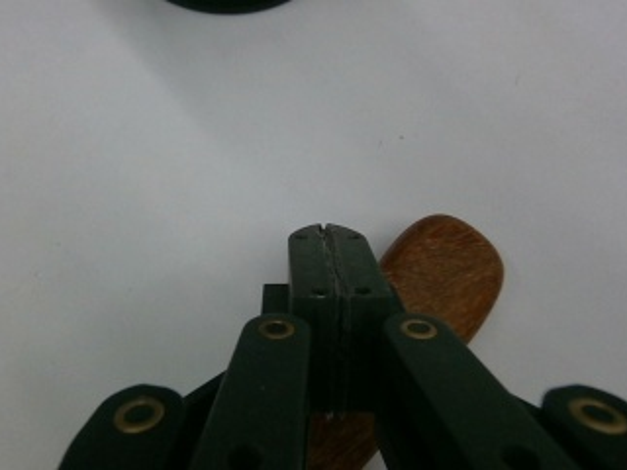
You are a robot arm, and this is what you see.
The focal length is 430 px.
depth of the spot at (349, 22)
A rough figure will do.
roughly 15 centimetres
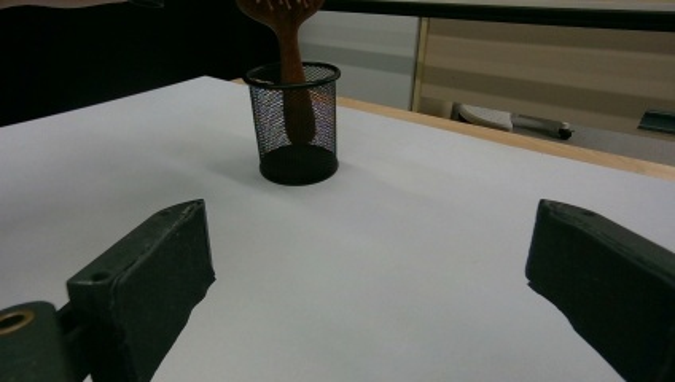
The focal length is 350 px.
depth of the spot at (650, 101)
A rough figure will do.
roughly 111 centimetres
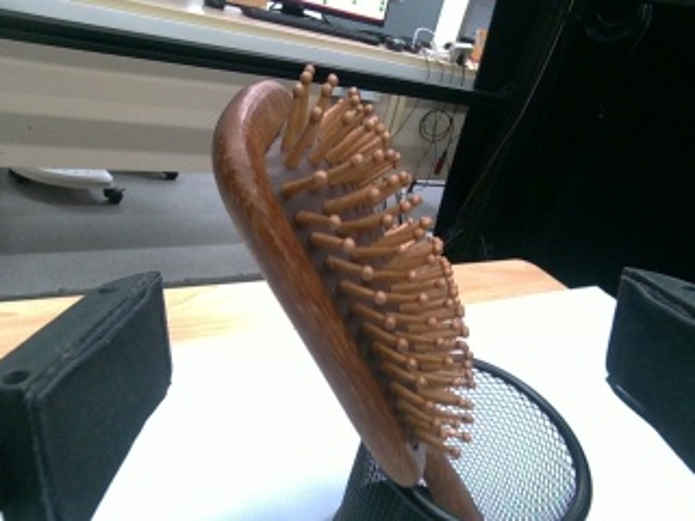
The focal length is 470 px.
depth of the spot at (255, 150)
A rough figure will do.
roughly 10 centimetres
